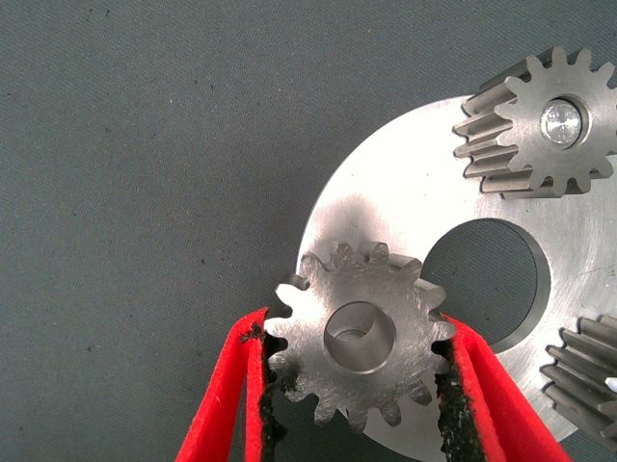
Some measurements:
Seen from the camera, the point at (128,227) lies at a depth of 136 millimetres.
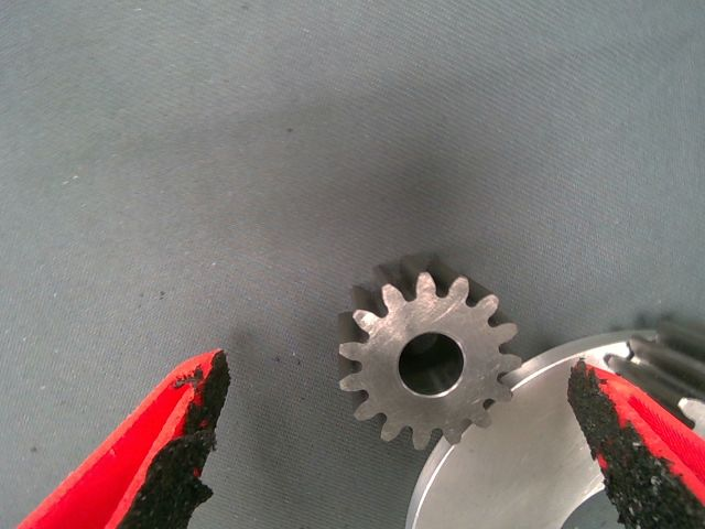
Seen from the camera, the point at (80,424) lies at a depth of 125 millimetres.
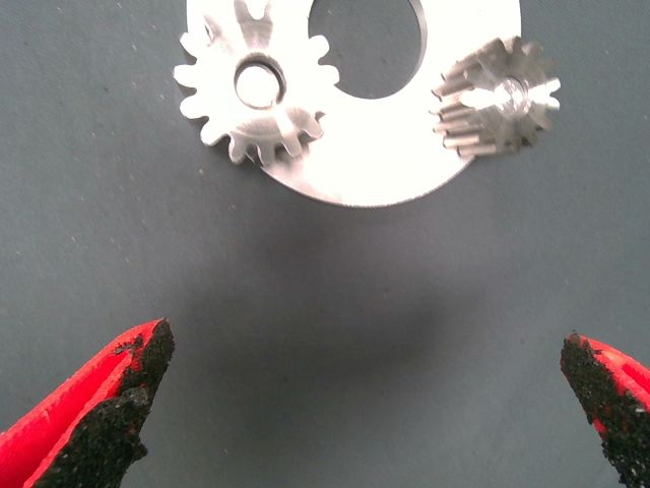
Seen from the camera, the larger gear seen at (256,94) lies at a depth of 143 millimetres.
